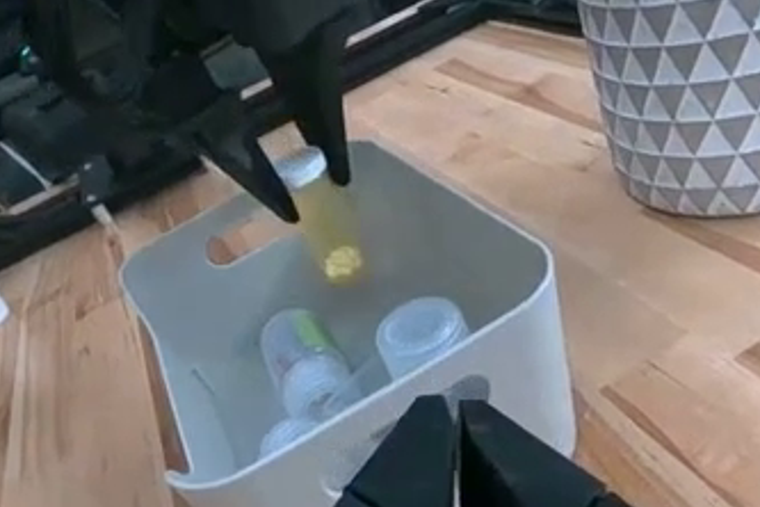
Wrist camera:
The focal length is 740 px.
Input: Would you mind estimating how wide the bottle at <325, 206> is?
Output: 2.9 cm
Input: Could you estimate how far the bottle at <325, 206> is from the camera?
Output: 35.9 cm
